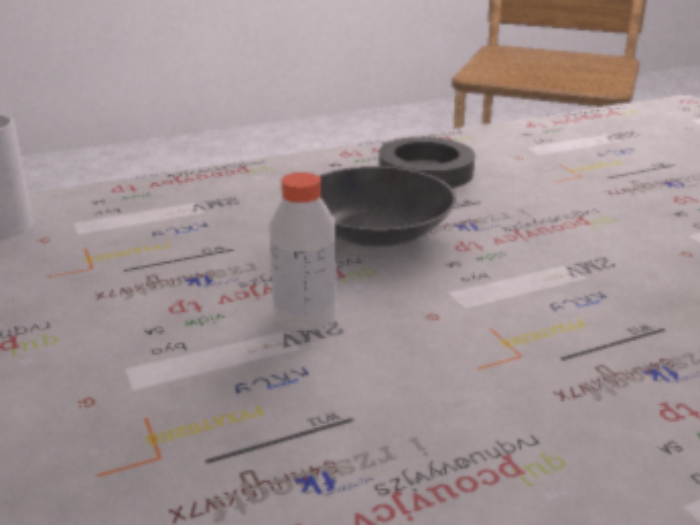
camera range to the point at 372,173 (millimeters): 865
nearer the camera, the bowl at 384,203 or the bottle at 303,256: bottle
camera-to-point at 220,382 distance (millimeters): 594
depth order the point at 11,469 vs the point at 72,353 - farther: point at 72,353
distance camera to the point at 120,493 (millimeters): 495
